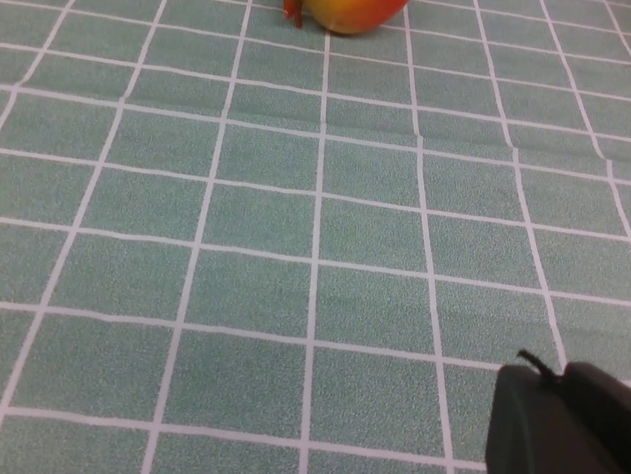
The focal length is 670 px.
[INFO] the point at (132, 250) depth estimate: 26.3cm
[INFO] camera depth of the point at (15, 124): 30.2cm
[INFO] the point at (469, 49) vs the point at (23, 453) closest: the point at (23, 453)
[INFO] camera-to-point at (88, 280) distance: 24.9cm
